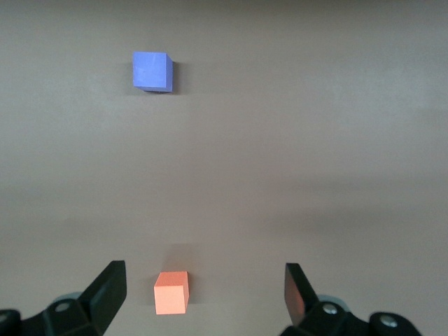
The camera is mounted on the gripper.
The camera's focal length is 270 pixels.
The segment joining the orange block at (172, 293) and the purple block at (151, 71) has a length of 43 centimeters.
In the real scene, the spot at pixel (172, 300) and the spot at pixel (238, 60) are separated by 50 centimeters, point to point.
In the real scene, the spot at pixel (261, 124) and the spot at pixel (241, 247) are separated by 27 centimeters, point to point.
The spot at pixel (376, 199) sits 58 centimeters from the camera.
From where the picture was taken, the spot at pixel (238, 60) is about 54 centimeters away.
